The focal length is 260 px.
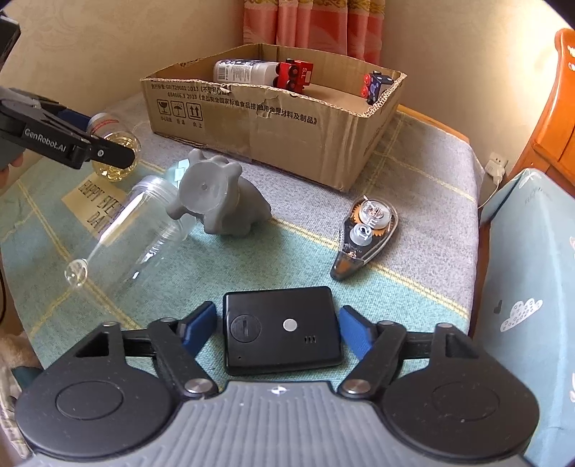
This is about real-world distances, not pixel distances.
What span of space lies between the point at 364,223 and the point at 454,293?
90mm

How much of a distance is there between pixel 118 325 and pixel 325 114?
178mm

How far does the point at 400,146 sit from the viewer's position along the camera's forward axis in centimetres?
28.8

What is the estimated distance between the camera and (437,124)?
0.348 meters

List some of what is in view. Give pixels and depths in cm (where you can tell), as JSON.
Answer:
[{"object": "correction tape dispenser", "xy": [366, 234], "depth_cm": 18.5}, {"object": "empty clear jar", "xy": [139, 230]}, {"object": "cardboard box", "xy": [288, 137], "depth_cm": 20.3}]

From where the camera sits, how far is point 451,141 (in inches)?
12.39

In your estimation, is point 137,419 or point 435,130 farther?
point 435,130

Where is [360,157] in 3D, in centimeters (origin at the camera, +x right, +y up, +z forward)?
(6.8, 7.3, 20.4)

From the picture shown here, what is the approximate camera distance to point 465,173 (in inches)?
10.64

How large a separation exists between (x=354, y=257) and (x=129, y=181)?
0.724ft

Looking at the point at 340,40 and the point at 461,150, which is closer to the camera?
the point at 461,150

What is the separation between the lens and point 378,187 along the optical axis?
0.235 metres

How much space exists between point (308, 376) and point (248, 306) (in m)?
0.048

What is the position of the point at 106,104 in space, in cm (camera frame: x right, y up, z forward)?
(-30.4, 25.2, 35.1)

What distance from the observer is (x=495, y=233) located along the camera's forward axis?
0.680 metres

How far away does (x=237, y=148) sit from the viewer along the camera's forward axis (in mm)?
240

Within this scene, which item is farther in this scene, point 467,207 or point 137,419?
point 467,207

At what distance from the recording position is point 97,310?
151 mm
